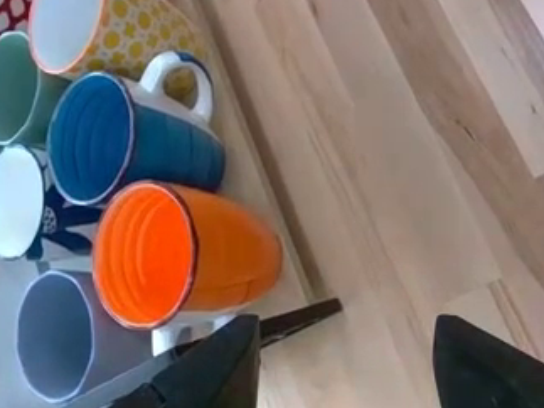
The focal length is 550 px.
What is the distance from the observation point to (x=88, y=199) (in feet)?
1.164

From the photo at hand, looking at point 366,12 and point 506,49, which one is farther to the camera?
point 366,12

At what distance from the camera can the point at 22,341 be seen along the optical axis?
391 mm

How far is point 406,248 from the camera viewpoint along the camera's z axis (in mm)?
377

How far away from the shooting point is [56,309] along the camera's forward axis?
15.37 inches

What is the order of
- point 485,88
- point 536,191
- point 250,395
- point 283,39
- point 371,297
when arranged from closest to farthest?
point 250,395 → point 536,191 → point 485,88 → point 371,297 → point 283,39

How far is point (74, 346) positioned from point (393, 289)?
23.2 cm

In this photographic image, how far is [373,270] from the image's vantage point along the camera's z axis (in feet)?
1.279

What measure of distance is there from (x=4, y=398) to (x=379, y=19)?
1.843 metres

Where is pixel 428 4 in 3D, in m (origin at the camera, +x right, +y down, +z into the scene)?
(0.111, -0.140, 0.390)

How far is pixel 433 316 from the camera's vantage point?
0.359m

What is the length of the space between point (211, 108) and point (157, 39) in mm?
59

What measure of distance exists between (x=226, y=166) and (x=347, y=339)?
15.9 cm

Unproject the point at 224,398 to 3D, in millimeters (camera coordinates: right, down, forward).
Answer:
(-6, 26, 73)

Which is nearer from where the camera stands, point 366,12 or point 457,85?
point 457,85

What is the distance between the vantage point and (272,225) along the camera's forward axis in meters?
0.393

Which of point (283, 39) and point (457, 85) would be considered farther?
point (283, 39)

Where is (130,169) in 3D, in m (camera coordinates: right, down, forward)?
(-0.083, -0.020, 0.333)

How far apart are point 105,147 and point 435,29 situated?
24.4 cm

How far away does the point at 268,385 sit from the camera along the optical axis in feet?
1.411

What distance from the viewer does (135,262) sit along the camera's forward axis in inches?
13.92

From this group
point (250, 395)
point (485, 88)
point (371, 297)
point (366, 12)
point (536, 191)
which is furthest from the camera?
point (366, 12)

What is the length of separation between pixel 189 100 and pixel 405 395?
259 millimetres
